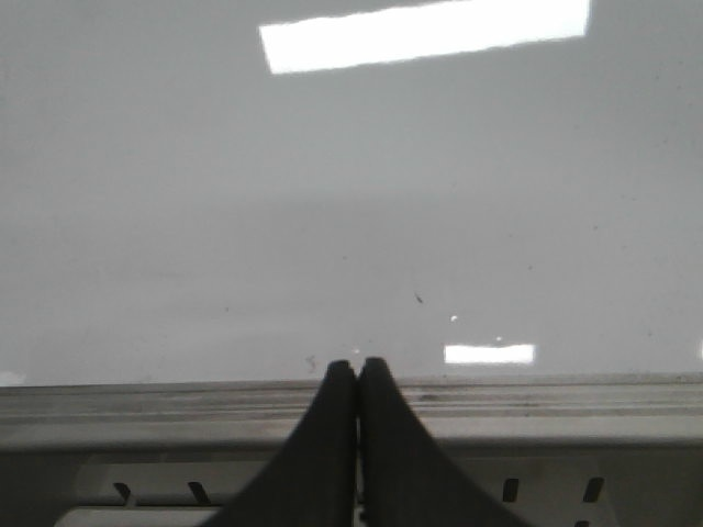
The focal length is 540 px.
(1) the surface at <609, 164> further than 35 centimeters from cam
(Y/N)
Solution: N
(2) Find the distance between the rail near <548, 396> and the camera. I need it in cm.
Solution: The camera is 16.9 centimeters from the rail near <548, 396>.
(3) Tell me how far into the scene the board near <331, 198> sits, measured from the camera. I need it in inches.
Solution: It's 7.4 inches away.
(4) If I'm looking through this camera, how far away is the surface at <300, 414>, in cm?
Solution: That's 17.0 centimeters.
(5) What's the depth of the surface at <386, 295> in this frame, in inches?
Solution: Looks like 7.2 inches.
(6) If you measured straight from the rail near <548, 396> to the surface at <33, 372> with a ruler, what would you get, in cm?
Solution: They're about 17.4 centimeters apart.
